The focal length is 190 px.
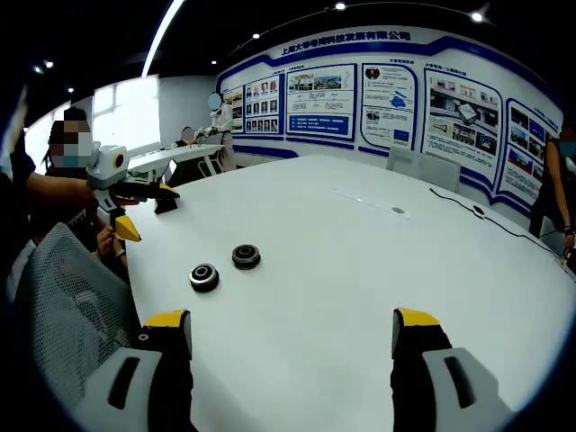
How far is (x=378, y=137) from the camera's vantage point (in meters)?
1.890

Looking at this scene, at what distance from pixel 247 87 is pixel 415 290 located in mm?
3822

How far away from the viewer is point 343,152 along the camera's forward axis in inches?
90.55

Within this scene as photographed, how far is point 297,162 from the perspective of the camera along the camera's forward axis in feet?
3.230

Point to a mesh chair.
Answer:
(54, 298)

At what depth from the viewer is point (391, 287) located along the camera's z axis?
9.55 inches

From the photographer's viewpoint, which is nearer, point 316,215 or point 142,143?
point 316,215

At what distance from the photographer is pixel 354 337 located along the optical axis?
0.179 metres

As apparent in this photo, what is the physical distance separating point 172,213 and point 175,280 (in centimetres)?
26.8

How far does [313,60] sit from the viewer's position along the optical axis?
1.882m

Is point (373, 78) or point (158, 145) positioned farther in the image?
point (158, 145)

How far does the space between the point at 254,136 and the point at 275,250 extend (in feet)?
11.205

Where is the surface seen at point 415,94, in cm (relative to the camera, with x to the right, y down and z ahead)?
(130.6, -135.6, 134.9)

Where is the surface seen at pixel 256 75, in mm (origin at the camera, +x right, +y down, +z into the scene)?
(-635, -2631, 2591)

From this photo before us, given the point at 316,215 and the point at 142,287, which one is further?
the point at 316,215

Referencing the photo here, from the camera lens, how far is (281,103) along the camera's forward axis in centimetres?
255.7

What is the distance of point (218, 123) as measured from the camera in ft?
6.903

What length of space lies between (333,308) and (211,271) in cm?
17.1
